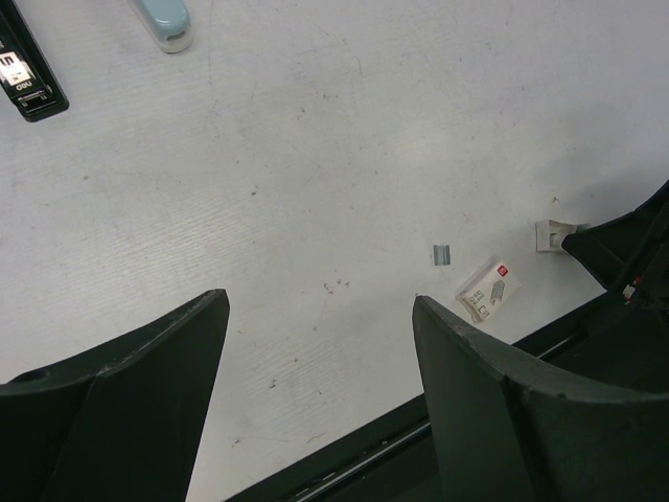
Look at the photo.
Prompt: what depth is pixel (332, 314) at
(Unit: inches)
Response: 13.5 in

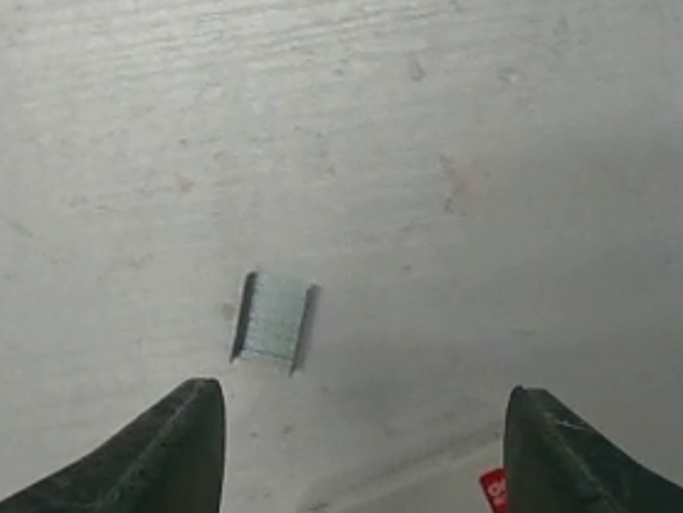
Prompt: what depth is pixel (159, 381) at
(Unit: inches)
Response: 7.9 in

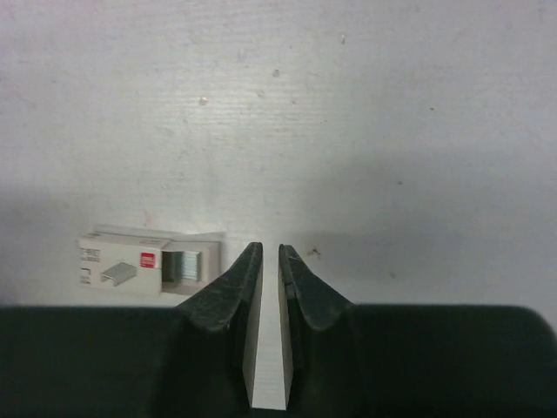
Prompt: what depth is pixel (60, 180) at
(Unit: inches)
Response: 8.2 in

